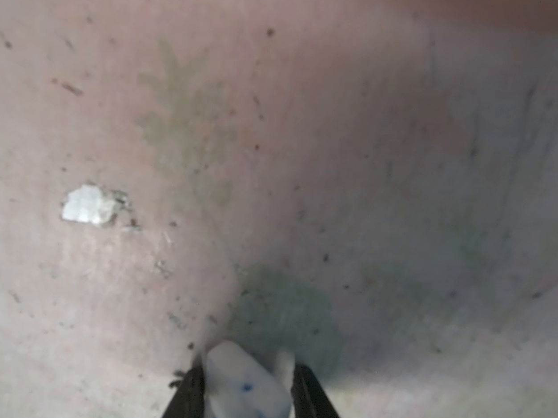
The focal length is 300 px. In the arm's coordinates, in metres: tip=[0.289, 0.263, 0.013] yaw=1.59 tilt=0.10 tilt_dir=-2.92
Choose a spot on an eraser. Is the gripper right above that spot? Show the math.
Eraser: at (246, 399)
Spot straight below the gripper: (243, 379)
Offset right in the picture ~ 0.001 m
Offset up in the picture ~ 0.008 m (as if seen from straight overhead; perspective puts the point's pixel below the landing spot)
Picture right, in the arm's axes = (cos(yaw), sin(yaw)) = (cos(1.59), sin(1.59)) = (-0.019, 1.000)
Picture up, in the arm's axes = (-sin(yaw), cos(yaw)) = (-1.000, -0.019)
Move = offset right * picture right + offset up * picture up = 0.001 * (-0.019, 1.000) + 0.008 * (-1.000, -0.019) = (-0.008, 0.001) m
Goal = tip + move = (0.289, 0.263) + (-0.008, 0.001) = (0.281, 0.264) m
Distance to move = sqrt((-0.008)**2 + 0.001**2) = 0.008 m
Lined up (within 0.02 m)? 0.008 < 0.02, so yes
